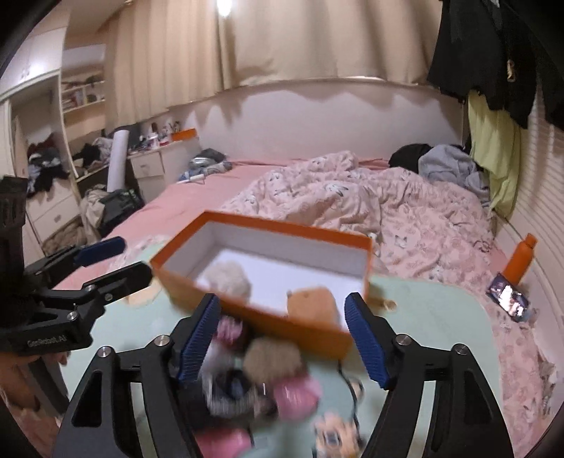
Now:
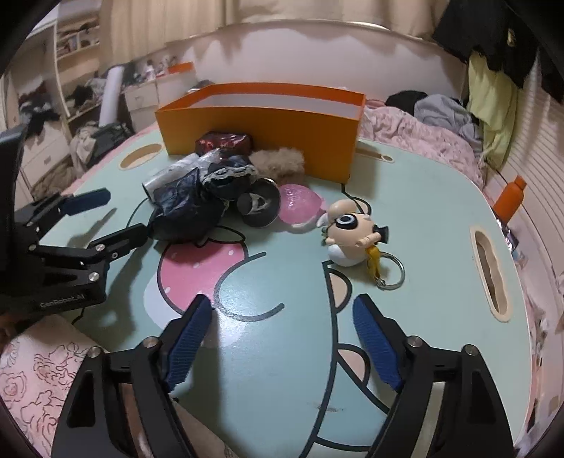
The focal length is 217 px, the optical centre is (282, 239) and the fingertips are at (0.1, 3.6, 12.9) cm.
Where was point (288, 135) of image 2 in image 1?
[287, 327]
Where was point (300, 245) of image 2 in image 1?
[298, 438]
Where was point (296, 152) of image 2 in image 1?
[295, 350]
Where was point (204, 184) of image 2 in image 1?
[209, 407]
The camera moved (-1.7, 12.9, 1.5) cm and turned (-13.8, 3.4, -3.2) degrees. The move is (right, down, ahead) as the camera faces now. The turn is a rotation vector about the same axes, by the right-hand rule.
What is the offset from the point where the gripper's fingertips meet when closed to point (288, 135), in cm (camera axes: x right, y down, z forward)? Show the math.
Same point in image 1: (287, 327)
Lens distortion: too large to triangulate
Estimated depth ≈ 17.8 cm
Right of the camera ≈ 0.5 cm
Down from the camera ≈ -9.3 cm
From the fingertips = (right, down, depth) - fingertips = (0.5, -9.3, 17.8) - (0.1, 3.6, 12.9) = (0.4, -12.9, 4.9) cm
Would closing now pinch that exact spot? no
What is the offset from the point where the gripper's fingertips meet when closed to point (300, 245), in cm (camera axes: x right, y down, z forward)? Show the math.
Same point in image 1: (298, 438)
Lens distortion: too large to triangulate
Estimated depth ≈ 15.2 cm
Right of the camera = (x - centre x) · depth / focal length = (300 - 282) · 15.2 / 217 = 1.3 cm
Down from the camera = (y - centre y) · depth / focal length = (245 - 239) · 15.2 / 217 = 0.4 cm
From the fingertips = (right, down, depth) - fingertips = (1.3, 0.4, 15.2) - (0.1, 3.6, 12.9) = (1.2, -3.2, 2.3) cm
Would closing now pinch that exact spot? no
